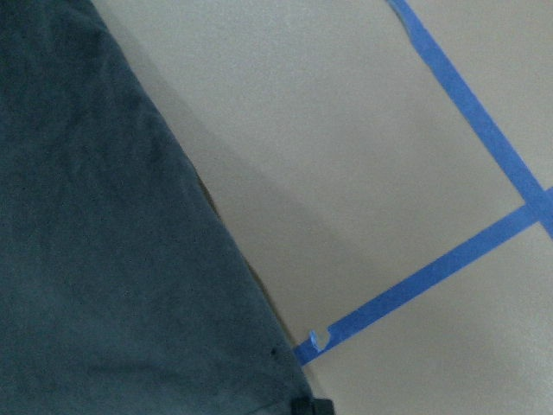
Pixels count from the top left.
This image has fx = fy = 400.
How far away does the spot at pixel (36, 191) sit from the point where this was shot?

225 millimetres

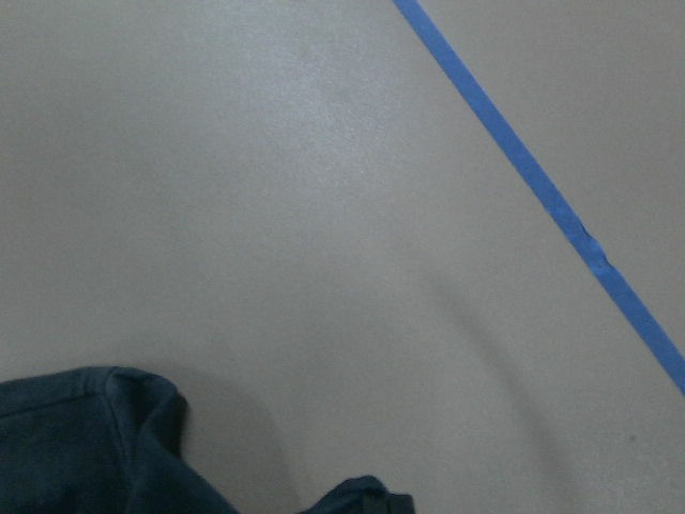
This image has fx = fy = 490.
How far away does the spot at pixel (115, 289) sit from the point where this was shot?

229 millimetres

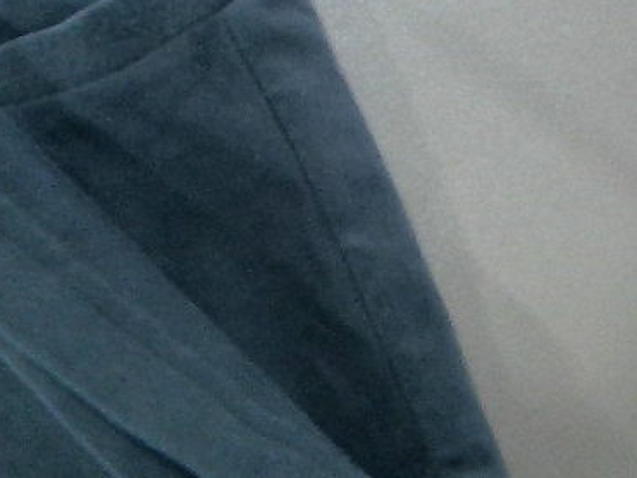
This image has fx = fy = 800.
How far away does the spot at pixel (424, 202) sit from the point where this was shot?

172 millimetres

